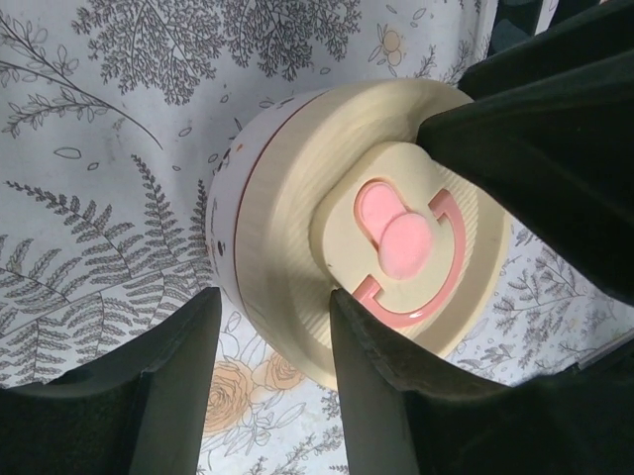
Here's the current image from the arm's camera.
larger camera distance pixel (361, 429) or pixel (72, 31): Pixel (72, 31)
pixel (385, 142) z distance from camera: 5.6 inches
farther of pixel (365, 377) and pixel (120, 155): Pixel (120, 155)
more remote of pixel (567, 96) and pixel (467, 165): Pixel (467, 165)
